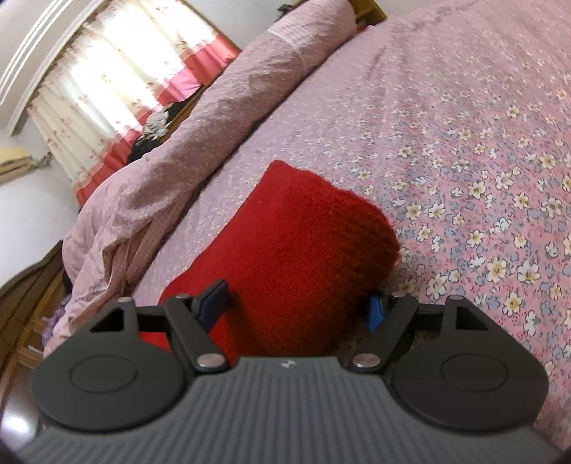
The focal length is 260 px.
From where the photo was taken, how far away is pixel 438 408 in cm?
3.6

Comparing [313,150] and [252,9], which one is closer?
[313,150]

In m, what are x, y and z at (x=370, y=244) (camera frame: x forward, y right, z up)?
(0.105, 0.033, -0.011)

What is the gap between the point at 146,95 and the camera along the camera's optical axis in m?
2.252

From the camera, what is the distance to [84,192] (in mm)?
2085

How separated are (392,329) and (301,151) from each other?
297mm

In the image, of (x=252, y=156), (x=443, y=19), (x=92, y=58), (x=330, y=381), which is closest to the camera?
(x=330, y=381)

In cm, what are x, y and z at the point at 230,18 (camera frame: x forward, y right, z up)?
(214.6, -61.5, 209.3)

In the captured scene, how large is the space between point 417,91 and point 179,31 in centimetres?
274.8

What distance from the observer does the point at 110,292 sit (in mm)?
586

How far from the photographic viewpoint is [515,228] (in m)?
0.094

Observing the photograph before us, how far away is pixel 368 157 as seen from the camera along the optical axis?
8.58 inches

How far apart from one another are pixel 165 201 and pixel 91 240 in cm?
74.1

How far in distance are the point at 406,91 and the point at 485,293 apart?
0.724 feet

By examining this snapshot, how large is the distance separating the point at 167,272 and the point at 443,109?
504 millimetres

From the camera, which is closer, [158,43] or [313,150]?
[313,150]

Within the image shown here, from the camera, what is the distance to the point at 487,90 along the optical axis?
150 mm

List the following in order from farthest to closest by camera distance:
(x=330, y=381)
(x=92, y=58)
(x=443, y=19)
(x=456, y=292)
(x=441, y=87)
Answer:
(x=92, y=58) → (x=443, y=19) → (x=441, y=87) → (x=456, y=292) → (x=330, y=381)

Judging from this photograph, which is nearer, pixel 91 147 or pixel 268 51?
pixel 268 51

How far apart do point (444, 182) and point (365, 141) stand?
0.348 feet

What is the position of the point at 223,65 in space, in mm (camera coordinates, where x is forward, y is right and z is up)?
(2288, -661, 1537)

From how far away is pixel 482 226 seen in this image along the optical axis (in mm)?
110

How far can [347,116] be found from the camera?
11.93 inches
